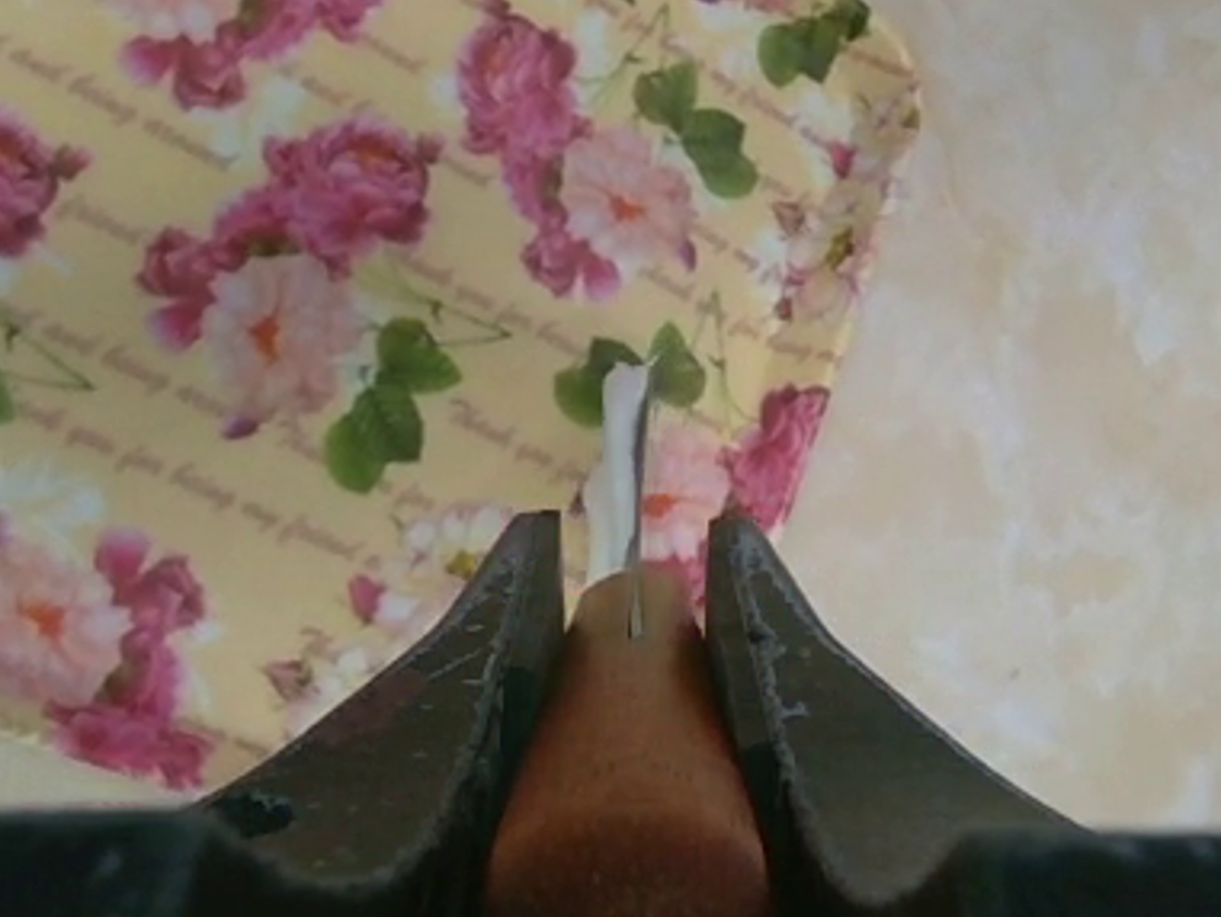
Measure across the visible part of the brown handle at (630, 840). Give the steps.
True size ≈ 1.4 cm
Edges: (494, 844), (756, 837)
Size in pixels = √((756 − 494)² + (844 − 837)²) = 262 px
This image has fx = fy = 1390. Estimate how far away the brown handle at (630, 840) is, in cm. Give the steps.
Depth = focal length × true size / size in pixels = 1390 × 1.4 / 262 = 7.4 cm
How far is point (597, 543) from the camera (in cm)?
30.0
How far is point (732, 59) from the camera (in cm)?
33.0
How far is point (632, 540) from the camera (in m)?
0.298
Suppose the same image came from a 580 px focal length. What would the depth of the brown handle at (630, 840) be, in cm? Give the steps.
Depth = focal length × true size / size in pixels = 580 × 1.4 / 262 = 3.1 cm
